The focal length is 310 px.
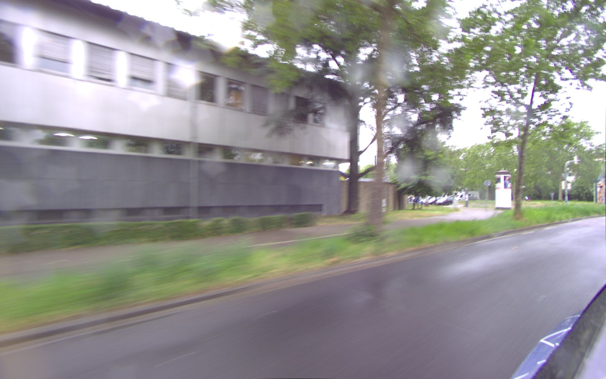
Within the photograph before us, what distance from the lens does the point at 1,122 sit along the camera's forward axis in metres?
11.3

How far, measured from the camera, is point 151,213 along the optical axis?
14.3 metres

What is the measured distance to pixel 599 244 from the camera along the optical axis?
30.7 feet

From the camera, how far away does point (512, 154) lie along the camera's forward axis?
6917 centimetres

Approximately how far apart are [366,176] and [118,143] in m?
52.1

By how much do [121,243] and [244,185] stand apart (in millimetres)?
8724

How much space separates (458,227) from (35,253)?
12.2 m

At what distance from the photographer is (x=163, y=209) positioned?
15.2 m

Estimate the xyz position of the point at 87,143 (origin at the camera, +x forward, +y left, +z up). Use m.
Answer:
(15.32, 10.35, 1.98)

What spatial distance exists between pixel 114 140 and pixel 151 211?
3379 millimetres

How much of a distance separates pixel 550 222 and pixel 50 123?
2196cm

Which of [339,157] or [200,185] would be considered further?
[339,157]

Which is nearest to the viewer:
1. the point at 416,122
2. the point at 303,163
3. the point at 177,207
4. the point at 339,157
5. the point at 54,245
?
the point at 54,245

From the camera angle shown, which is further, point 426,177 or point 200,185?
point 426,177

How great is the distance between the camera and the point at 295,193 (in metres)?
19.5

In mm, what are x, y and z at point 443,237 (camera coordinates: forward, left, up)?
(9390, -4346, -1477)

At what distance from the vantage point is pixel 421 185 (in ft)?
94.2

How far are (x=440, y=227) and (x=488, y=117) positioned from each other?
8.90 meters

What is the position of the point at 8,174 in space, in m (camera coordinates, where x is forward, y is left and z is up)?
(11.32, 10.49, 0.41)

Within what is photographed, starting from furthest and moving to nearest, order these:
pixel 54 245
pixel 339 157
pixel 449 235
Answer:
pixel 339 157 > pixel 449 235 > pixel 54 245

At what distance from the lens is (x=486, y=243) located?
9.33 metres

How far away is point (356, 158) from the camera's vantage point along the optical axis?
61.2ft

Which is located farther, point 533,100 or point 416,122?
point 416,122
